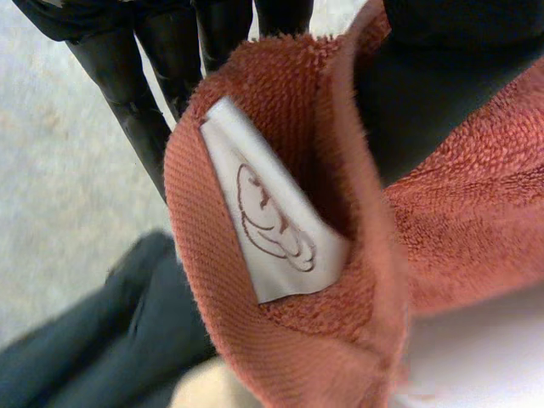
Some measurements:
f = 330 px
[request] Is the surface at x=178, y=336 located more distant from the camera compared to the surface at x=1, y=220?
[reply] No.
[request] What's the camera depth reading for the surface at x=172, y=352? Measure in meters.
[reply] 0.208
[request] Of the surface at x=111, y=125 and the surface at x=152, y=253, which is a longer way from the camera?
[reply] surface at x=111, y=125
